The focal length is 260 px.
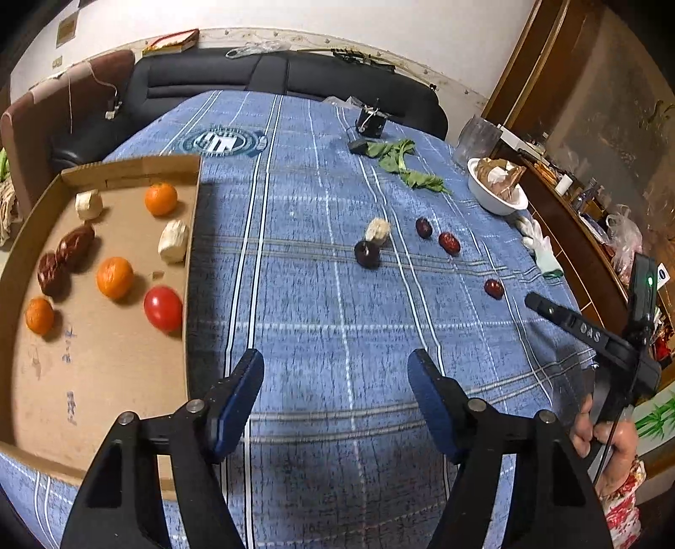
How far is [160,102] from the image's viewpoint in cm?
87.7

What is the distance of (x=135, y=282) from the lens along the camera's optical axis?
0.535ft

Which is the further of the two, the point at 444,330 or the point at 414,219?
the point at 414,219

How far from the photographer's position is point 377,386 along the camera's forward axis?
0.180 meters

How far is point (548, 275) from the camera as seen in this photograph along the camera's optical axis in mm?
363

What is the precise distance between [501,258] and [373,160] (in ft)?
0.878

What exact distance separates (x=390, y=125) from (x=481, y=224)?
14.92 inches

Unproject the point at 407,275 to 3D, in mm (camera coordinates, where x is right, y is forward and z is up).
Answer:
(73, 259, 8)

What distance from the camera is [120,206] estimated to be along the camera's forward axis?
19.8 centimetres

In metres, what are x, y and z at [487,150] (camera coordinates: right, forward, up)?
(0.349, 0.468, 0.309)

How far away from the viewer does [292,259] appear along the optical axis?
23.0 cm

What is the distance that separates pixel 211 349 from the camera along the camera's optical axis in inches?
6.34

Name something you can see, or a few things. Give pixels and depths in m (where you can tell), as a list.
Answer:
- cardboard tray (192, 237)
- red date (449, 243): 0.297 m
- dark round fruit (367, 254): 0.240 m
- worktop (304, 296): 0.211 m
- dark date (423, 227): 0.297 m
- tomato (163, 307): 0.140 m

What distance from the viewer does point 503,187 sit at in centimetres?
40.0

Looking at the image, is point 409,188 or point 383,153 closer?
point 409,188

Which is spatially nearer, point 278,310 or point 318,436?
point 318,436

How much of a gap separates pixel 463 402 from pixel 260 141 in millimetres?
422

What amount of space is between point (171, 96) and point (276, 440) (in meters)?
1.559
